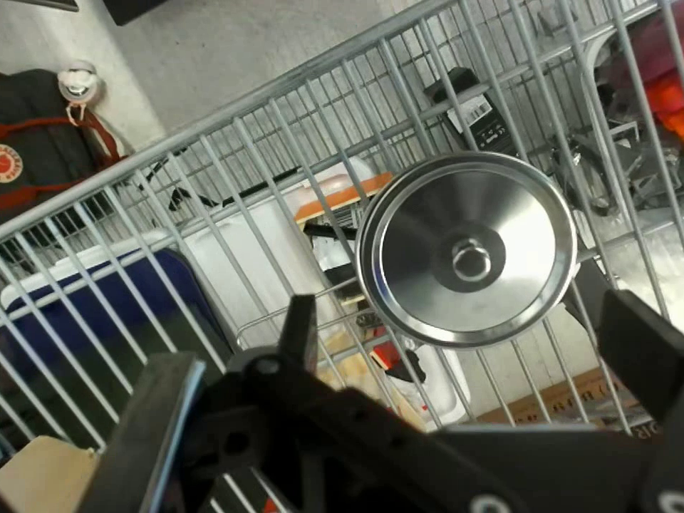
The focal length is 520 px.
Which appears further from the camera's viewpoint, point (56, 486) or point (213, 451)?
point (56, 486)

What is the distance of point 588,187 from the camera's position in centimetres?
78.2

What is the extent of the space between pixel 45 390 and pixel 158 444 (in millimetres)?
298

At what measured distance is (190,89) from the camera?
95.3 cm

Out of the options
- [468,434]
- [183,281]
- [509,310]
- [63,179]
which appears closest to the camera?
[468,434]

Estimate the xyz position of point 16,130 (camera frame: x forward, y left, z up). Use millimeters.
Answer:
(906, 544, 211)

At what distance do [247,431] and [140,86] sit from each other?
972 mm

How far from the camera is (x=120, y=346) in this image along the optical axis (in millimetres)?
326

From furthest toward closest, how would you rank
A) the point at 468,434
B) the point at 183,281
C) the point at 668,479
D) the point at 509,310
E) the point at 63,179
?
the point at 63,179
the point at 183,281
the point at 509,310
the point at 468,434
the point at 668,479

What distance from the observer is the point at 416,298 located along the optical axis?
26.4 centimetres

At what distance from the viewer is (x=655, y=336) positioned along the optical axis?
0.13 m

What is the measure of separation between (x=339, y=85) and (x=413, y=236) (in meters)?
0.67

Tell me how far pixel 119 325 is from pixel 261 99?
15.6cm

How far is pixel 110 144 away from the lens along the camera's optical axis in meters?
0.94

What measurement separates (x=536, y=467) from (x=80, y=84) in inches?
40.28

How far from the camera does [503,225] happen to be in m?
0.25

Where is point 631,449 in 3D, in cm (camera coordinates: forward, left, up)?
(9.0, -5.1, -3.4)

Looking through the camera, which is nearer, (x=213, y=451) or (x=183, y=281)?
(x=213, y=451)

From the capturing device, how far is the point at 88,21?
926mm

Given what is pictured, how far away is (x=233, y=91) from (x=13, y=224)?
0.72 m

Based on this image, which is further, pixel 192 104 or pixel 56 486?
pixel 192 104

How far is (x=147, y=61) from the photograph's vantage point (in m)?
0.94

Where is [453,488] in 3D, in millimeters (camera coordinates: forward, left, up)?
(73, -16, -33)
